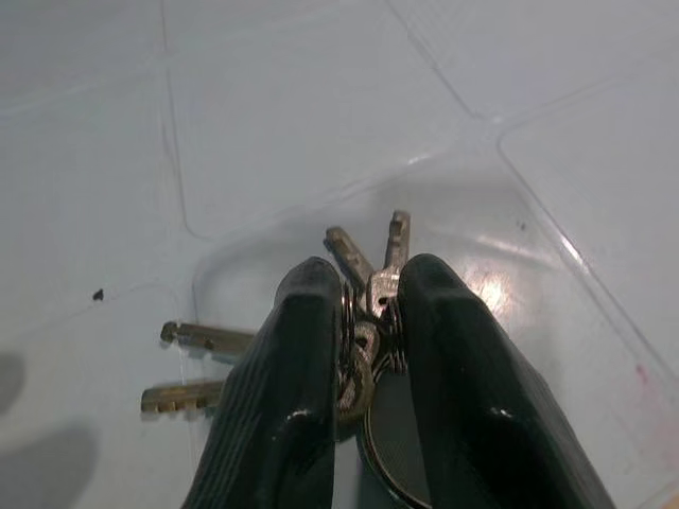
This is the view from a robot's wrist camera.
<question>i need the depth for the spot at [155, 161]
Tell me briefly.</question>
<answer>The spot at [155, 161] sits about 6.1 in away.</answer>
<question>Guess how far the keys at [364, 271] is from the lens. Tell me briefly.</question>
<answer>5.0 in or so.</answer>
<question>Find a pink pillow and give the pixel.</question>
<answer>I don't see the pink pillow anywhere in the frame.</answer>
